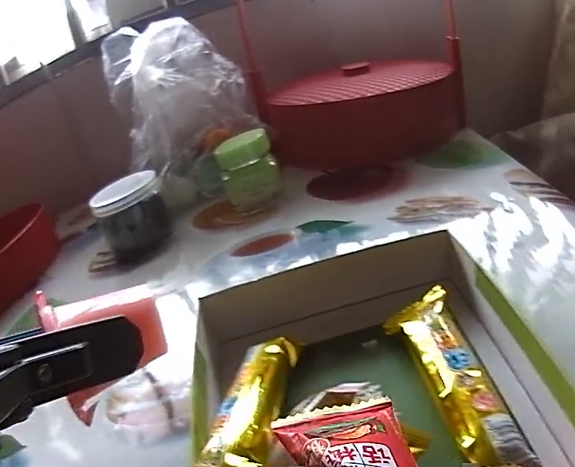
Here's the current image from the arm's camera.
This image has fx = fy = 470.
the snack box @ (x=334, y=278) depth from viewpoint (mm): 262
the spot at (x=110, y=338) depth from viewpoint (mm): 135
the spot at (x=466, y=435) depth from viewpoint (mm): 155
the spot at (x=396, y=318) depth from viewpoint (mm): 232
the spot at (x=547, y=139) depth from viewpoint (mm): 588
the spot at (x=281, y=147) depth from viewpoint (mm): 508
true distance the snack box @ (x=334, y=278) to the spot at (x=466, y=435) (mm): 125
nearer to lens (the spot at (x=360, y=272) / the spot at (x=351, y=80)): spot at (x=360, y=272)
